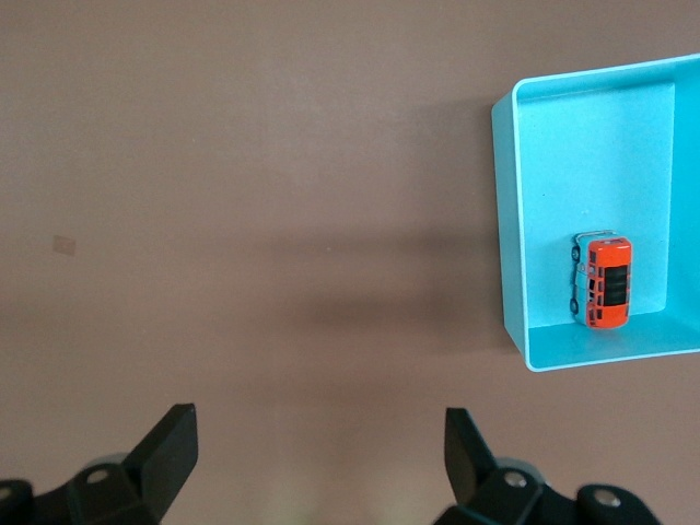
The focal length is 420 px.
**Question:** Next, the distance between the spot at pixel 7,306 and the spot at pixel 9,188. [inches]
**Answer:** 6.5

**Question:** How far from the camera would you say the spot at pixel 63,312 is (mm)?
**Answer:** 582

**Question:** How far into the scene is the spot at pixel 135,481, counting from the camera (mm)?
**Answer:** 113

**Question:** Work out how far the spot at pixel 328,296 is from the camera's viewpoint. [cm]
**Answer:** 57.5

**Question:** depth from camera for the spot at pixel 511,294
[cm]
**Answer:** 51.7

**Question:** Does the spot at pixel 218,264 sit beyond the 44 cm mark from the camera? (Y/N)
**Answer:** Y

